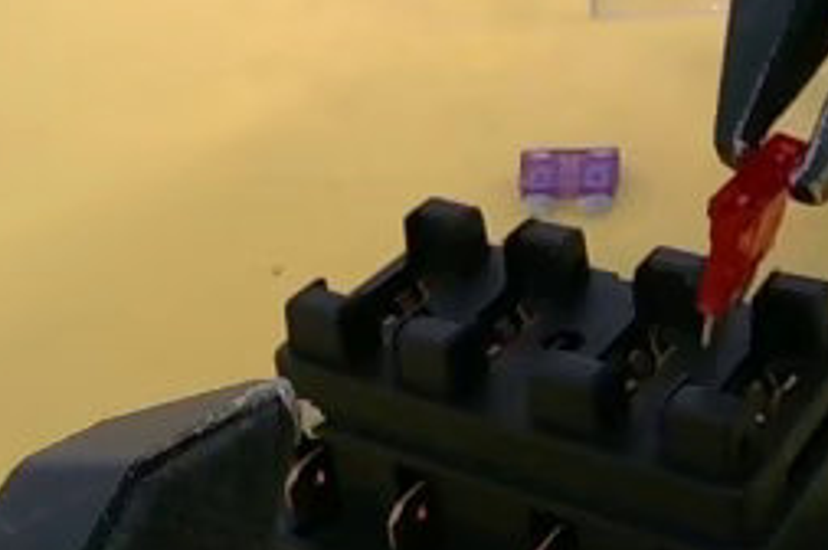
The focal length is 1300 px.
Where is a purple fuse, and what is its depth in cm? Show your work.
Location: (551, 175)
Edges: (518, 183), (619, 178)
Span in the image = sqrt((619 - 518)^2 + (183 - 178)^2) = 101 px
True span ≈ 1.9 cm
Distance from the camera = focal length * true span / span in the image = 1300 * 1.9 / 101 = 24.5 cm
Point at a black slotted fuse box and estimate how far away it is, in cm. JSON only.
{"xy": [623, 512], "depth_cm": 13.7}
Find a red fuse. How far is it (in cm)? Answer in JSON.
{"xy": [747, 211], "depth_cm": 13.1}
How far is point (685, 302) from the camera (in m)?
0.14
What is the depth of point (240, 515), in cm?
9.0
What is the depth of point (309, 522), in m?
0.16
